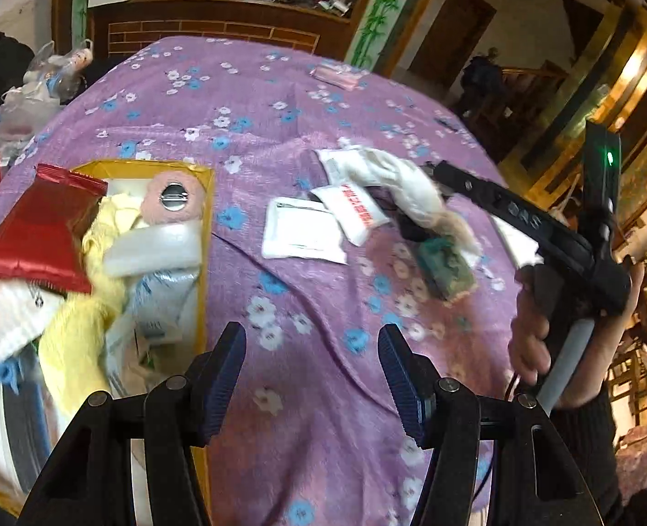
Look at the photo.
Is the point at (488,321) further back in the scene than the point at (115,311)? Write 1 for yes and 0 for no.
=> 1
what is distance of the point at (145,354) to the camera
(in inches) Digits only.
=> 5.2
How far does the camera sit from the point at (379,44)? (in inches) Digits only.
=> 42.3
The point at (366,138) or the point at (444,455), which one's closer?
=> point at (444,455)
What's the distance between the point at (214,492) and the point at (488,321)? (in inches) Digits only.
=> 12.7
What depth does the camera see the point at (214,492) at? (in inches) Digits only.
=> 5.0
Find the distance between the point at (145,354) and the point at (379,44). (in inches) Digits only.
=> 59.9
